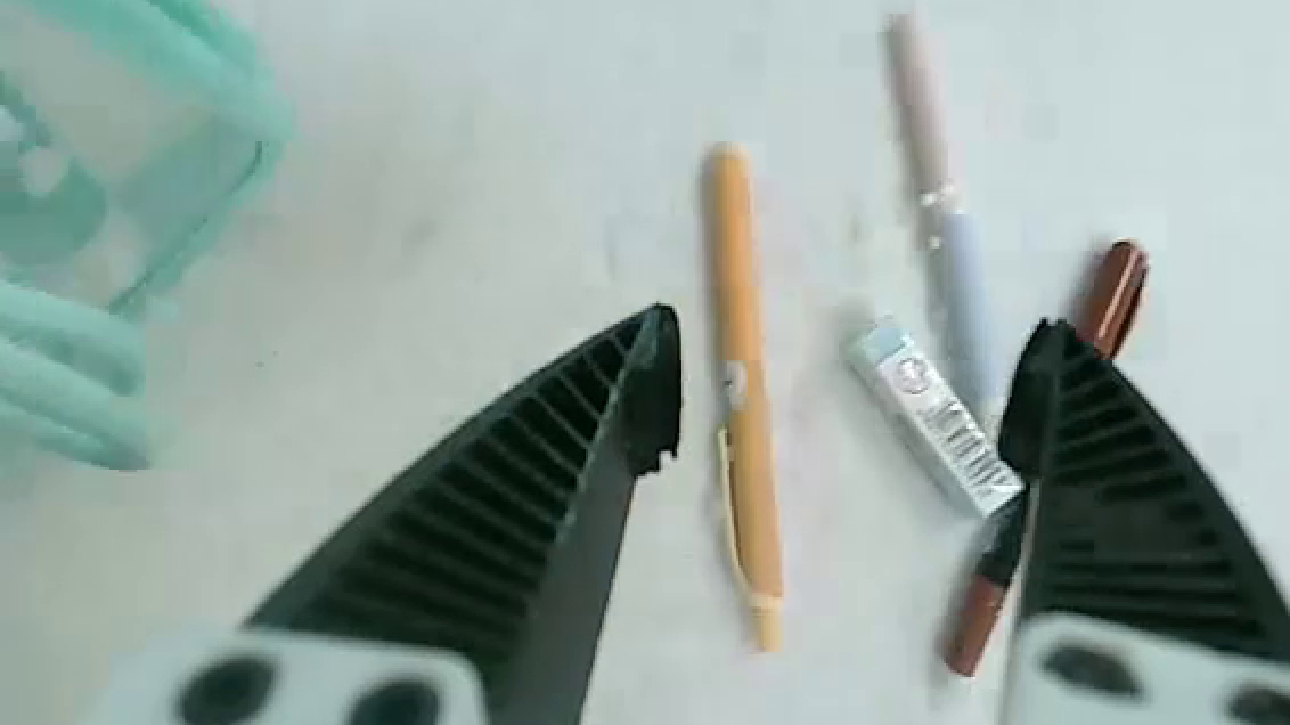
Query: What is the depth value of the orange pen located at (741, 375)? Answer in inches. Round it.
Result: 12
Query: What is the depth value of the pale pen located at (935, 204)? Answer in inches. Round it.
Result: 13
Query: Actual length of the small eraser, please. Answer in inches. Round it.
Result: 3
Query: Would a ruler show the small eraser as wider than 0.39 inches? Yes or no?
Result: yes
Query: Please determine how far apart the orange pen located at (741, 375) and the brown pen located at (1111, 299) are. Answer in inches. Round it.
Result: 5
